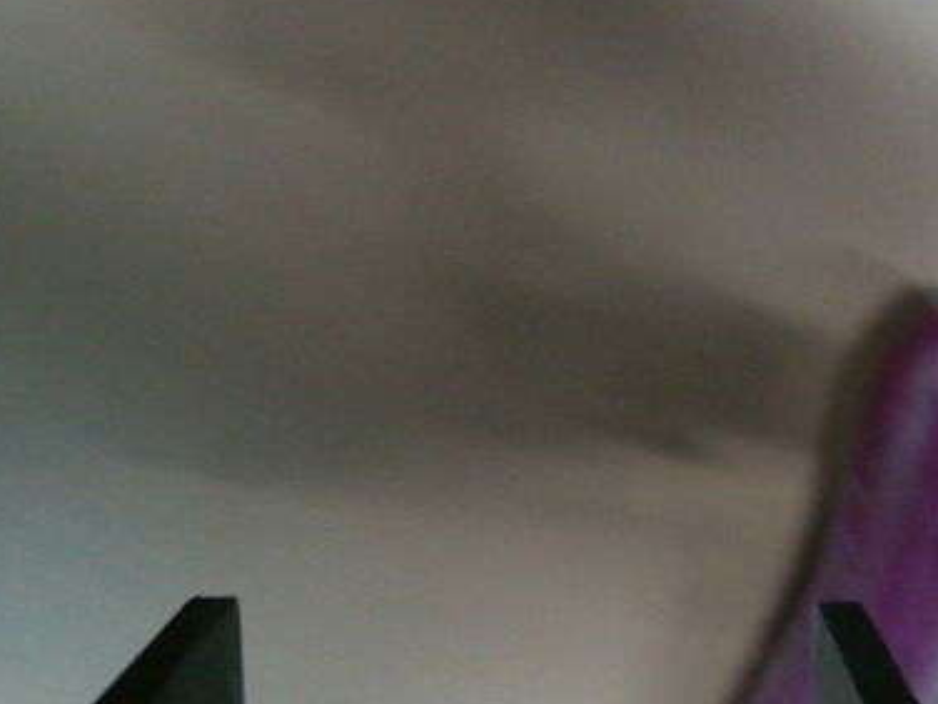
Tell me the along-axis distance from the gripper's tips to the purple eggplant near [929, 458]. [cm] Answer: 2.6
In the wrist camera image, what side-to-side and up-down translation aligns the tool tip with the purple eggplant? [cm] Answer: right 7.6; up 2.1
